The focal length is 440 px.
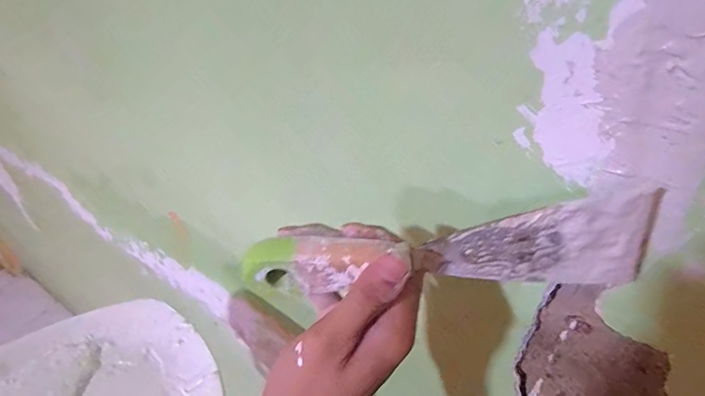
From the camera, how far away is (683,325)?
24.8 cm

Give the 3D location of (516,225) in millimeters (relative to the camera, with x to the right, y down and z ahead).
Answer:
(80, 14, 215)

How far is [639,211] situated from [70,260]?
2.499 metres

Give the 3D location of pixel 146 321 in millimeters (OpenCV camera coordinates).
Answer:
(-219, 131, 468)

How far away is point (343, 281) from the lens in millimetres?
229

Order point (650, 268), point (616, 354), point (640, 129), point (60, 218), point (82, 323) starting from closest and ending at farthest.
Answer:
1. point (640, 129)
2. point (650, 268)
3. point (616, 354)
4. point (82, 323)
5. point (60, 218)

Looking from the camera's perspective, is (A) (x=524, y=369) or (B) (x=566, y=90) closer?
(B) (x=566, y=90)

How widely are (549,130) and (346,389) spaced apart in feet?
0.550

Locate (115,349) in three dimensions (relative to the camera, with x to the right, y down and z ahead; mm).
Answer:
(-239, 153, 445)

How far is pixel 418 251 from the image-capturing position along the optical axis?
228mm

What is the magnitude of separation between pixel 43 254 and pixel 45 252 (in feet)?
0.047

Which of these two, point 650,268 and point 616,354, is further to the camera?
point 616,354

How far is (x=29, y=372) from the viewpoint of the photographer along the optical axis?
1.346 feet

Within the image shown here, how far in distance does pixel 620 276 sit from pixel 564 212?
0.057m

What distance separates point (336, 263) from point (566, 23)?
0.508 ft

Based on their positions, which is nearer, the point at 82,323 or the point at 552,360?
the point at 552,360

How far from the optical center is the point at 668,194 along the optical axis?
21.4 cm

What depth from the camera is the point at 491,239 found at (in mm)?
222

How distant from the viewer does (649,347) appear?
0.879ft

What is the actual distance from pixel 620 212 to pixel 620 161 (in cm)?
2.7

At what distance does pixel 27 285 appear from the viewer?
210.7cm

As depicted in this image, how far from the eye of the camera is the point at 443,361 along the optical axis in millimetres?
505

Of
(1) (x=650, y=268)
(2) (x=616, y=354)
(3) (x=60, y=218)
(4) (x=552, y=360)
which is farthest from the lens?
(3) (x=60, y=218)
